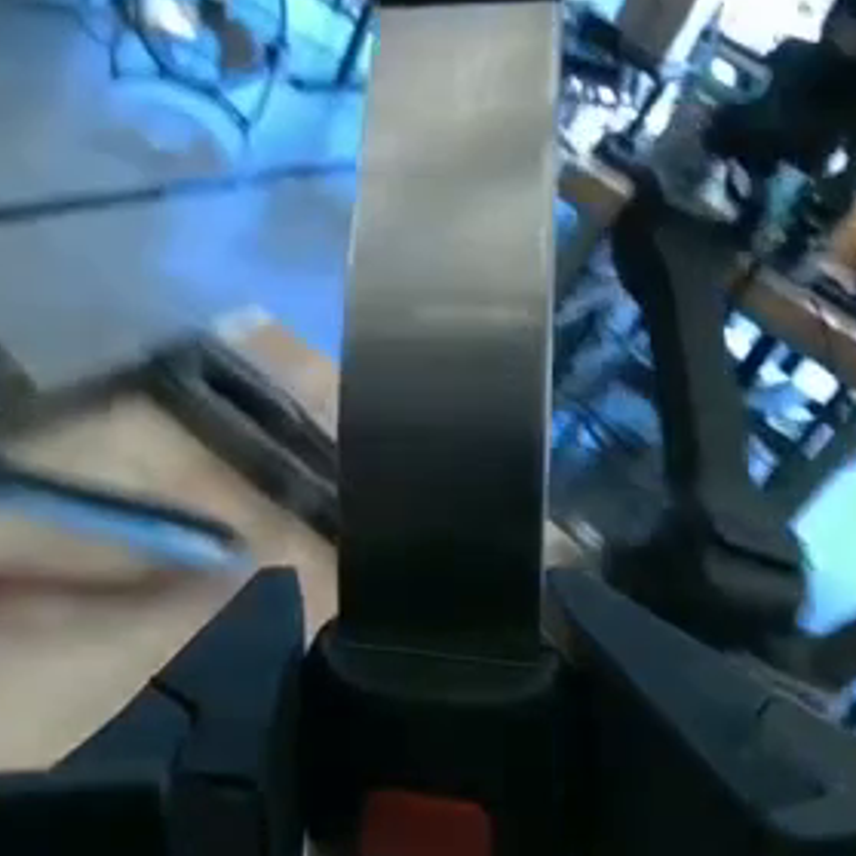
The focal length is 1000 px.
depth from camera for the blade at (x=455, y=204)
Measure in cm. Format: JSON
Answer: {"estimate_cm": 8.3}
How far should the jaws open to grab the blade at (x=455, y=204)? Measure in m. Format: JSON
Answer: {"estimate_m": 0.016}
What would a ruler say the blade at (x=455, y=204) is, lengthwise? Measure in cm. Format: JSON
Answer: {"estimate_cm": 5.4}
